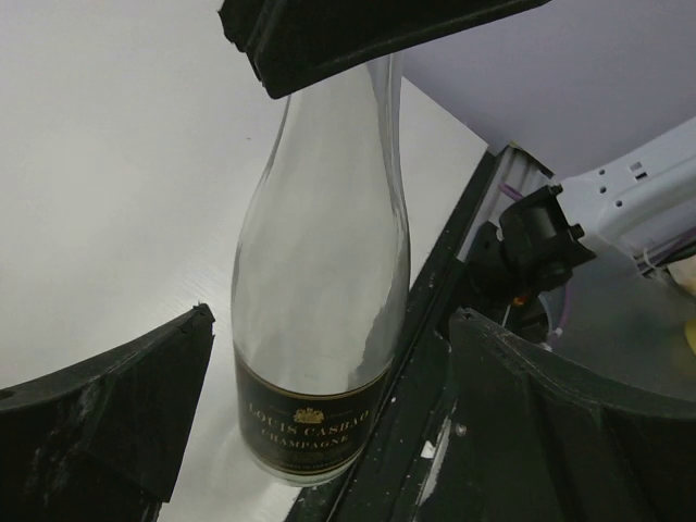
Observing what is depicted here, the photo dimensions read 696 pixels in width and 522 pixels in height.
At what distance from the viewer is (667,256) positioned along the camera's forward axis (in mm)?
675

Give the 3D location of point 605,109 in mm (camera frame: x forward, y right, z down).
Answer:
(607, 367, -226)

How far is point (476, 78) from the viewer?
0.658 m

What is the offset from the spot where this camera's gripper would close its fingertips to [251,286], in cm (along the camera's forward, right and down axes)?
(1.7, -3.2, -1.1)

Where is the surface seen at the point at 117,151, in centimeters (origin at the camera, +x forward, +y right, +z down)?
(40.6, -22.4, -11.0)

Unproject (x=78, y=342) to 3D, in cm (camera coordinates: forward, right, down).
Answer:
(31.7, -20.5, 5.7)

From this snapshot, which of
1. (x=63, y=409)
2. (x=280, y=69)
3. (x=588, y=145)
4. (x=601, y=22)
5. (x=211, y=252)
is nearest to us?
(x=63, y=409)

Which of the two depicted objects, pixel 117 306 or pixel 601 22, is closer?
pixel 117 306

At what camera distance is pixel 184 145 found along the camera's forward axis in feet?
1.446

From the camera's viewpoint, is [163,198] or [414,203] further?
[414,203]

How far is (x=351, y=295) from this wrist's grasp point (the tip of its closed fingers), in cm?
1.4

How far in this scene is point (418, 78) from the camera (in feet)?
2.289

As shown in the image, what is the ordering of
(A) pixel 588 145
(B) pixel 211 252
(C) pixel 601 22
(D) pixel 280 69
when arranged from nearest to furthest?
(D) pixel 280 69 < (B) pixel 211 252 < (C) pixel 601 22 < (A) pixel 588 145

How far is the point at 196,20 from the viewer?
53.9 cm

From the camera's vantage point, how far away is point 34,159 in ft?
1.208

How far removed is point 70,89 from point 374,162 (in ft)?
1.380

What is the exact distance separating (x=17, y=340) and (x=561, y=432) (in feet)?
1.178

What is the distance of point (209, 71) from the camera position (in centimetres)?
50.6

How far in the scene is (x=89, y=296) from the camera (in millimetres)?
335

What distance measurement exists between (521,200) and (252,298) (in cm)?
34.6

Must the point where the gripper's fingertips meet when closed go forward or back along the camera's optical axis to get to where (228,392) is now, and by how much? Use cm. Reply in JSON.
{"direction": "forward", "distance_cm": 19.6}

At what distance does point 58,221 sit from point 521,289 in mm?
452

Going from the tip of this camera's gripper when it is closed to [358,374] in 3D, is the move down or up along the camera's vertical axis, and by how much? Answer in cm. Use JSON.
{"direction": "down", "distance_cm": 2.8}

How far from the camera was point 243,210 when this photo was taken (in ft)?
1.419

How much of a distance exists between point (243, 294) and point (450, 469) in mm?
313

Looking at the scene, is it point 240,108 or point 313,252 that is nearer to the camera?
point 313,252

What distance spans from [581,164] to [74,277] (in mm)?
701
